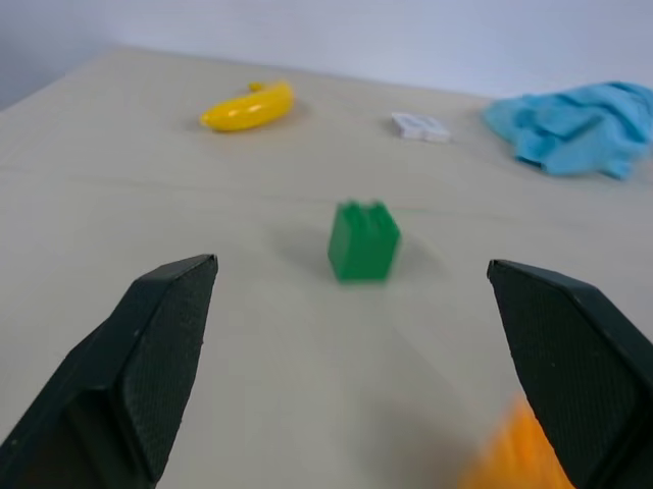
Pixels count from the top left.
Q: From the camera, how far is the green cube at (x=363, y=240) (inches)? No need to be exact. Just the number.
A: 9
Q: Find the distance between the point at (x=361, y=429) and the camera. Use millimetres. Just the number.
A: 155
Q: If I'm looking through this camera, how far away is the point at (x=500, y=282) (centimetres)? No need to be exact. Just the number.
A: 10
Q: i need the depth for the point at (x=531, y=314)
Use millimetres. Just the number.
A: 83
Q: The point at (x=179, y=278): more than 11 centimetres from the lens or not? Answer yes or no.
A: No
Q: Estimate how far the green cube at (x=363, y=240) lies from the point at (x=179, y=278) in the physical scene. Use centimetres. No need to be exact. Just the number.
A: 15
